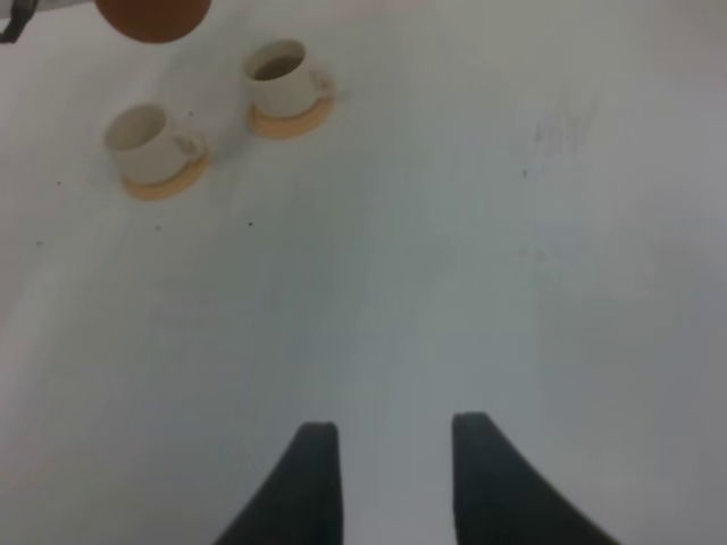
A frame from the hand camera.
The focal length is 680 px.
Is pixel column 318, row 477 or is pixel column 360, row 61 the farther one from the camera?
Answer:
pixel column 360, row 61
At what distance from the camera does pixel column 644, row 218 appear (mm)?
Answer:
428
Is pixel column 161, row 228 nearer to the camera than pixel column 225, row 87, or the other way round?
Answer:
pixel column 161, row 228
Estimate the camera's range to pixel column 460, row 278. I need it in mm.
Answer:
434
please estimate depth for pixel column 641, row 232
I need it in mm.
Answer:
423
